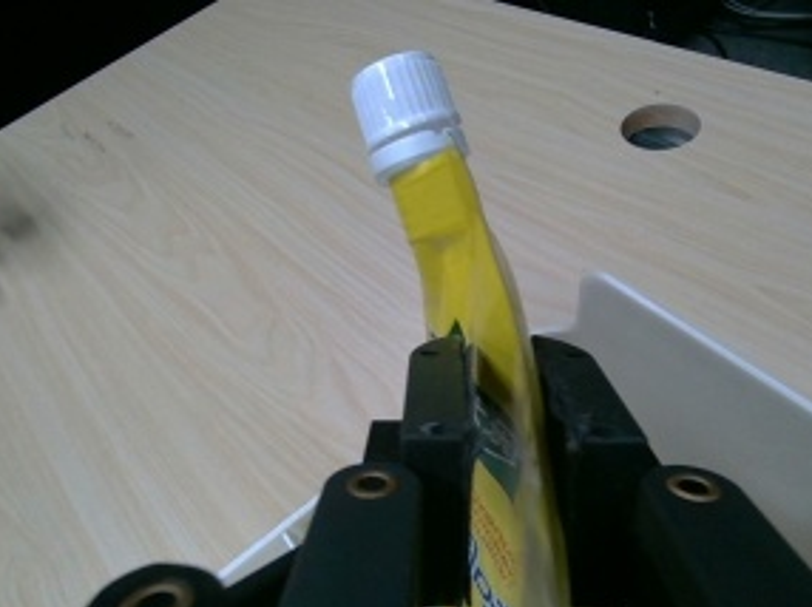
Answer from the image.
The white cap located at (407,112): how wide in cm? Leave out the unit. 1.6
